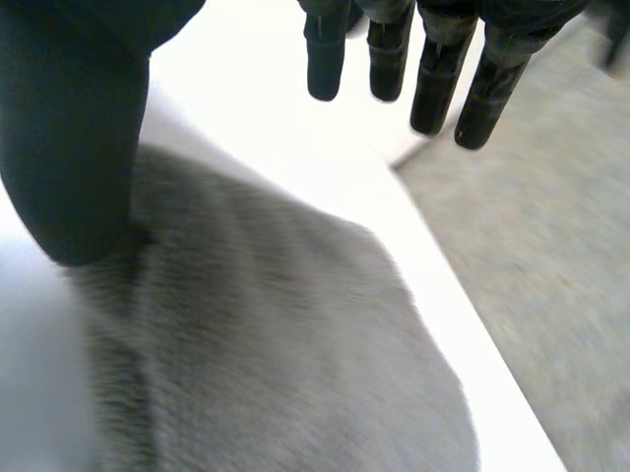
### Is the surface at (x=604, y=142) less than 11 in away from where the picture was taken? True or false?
False.

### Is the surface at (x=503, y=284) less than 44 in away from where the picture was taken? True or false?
True.

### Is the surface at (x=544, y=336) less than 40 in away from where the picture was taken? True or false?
True.

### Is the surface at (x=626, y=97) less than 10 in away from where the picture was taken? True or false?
False.

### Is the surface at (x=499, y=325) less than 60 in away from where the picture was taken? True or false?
True.

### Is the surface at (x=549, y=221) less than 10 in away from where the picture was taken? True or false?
False.

